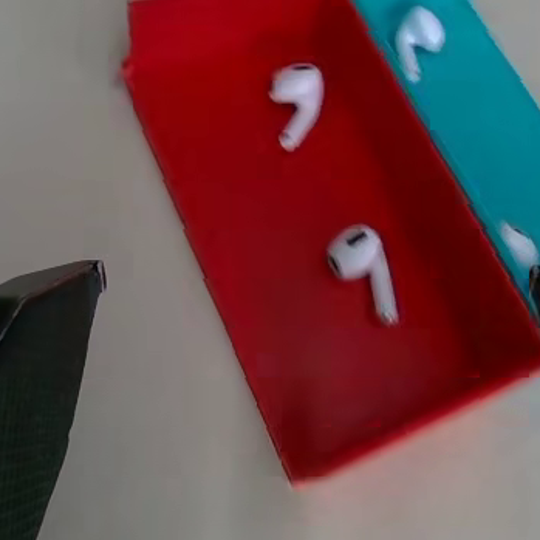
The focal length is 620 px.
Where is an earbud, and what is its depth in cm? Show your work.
Position in the image: (297, 84)
Edge pixels: (296, 64), (296, 147)
Apparent size = 147 - 64 = 83 px
Actual size: about 3.2 cm
Distance = focal length * actual size / apparent size = 620 * 3.2 / 83 = 23.9 cm
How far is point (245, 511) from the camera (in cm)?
17.5
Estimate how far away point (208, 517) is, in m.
0.171
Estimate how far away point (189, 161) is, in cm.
22.1
